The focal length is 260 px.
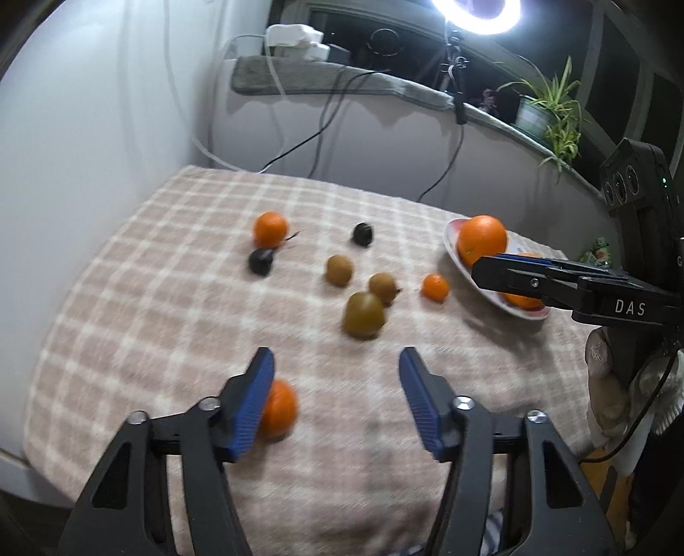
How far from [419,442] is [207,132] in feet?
2.010

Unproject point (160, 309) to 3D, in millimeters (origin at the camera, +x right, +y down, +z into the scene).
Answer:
(-146, 21, 182)

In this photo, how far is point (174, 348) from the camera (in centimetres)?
16.4

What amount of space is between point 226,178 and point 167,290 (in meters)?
0.228

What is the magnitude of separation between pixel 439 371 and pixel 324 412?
100mm

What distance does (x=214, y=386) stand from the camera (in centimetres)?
15.3

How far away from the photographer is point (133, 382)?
134mm

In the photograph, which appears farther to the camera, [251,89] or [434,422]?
[251,89]

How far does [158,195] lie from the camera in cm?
29.4

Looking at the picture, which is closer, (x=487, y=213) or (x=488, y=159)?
(x=488, y=159)

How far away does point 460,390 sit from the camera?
185 millimetres

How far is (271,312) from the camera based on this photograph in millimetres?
205

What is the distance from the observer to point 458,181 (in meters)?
0.527

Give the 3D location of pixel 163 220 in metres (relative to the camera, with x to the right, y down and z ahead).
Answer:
(-0.209, -0.077, 0.260)

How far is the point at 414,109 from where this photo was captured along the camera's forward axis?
418mm

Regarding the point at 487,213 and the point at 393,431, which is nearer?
the point at 393,431

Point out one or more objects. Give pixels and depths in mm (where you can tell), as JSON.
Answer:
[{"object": "grey ledge", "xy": [342, 84], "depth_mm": 382}, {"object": "potted plant", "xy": [543, 111]}, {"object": "checked tablecloth", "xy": [179, 299], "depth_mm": 193}, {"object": "small tangerine", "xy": [278, 409], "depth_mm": 129}, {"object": "ring light", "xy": [475, 15]}]

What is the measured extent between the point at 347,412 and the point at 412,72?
653 millimetres
